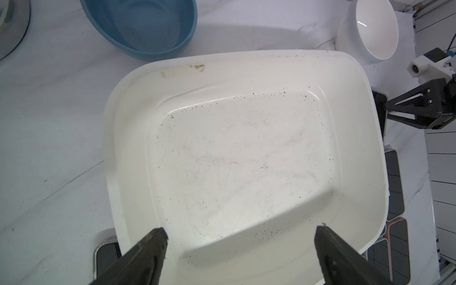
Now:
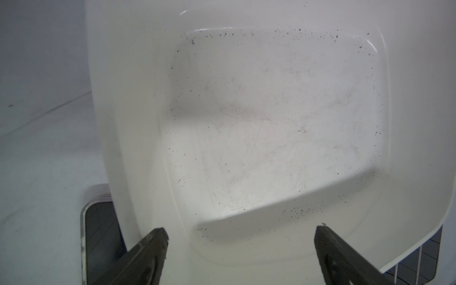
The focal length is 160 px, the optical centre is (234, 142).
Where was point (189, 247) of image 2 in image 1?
[178, 272]
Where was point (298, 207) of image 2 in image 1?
[268, 229]
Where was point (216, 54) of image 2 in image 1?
[190, 122]
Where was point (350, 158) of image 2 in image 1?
[309, 183]
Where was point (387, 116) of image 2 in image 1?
[337, 145]
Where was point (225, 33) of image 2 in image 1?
[196, 106]
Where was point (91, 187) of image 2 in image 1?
[100, 233]
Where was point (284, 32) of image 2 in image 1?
[241, 97]
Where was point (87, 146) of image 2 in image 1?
[97, 202]
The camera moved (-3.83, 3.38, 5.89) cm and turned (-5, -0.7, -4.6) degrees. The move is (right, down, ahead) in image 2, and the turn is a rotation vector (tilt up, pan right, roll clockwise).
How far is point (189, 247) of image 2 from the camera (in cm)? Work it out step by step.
Match in image 1: (178, 272)
Lens distortion: small, but non-square pixels can throw off triangulation
Estimated depth ≈ 17.5 cm
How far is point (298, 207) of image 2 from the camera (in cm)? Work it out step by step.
Match in image 1: (268, 229)
Lens distortion: small, but non-square pixels can throw off triangulation
Estimated depth ≈ 22.0 cm
